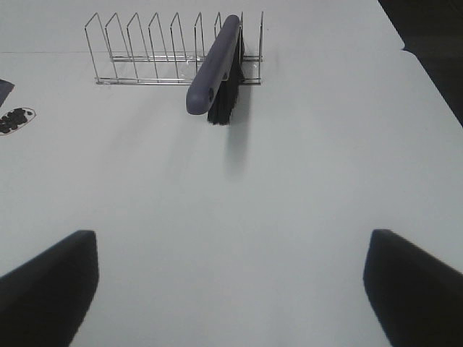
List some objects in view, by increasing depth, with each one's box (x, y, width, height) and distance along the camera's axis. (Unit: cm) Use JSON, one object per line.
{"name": "black brush", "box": [186, 15, 58, 110], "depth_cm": 42.4}
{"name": "metal wire rack", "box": [84, 12, 179, 73], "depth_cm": 69.8}

